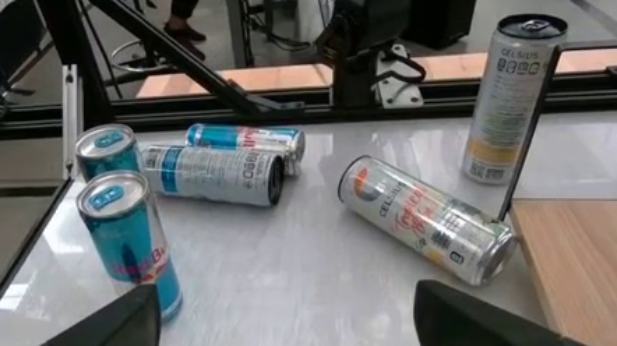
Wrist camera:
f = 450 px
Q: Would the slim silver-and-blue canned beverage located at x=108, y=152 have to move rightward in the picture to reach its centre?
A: yes
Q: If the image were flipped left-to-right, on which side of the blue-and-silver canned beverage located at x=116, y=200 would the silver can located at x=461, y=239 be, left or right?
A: left
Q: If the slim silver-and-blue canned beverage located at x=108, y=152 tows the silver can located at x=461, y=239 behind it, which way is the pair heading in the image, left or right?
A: left
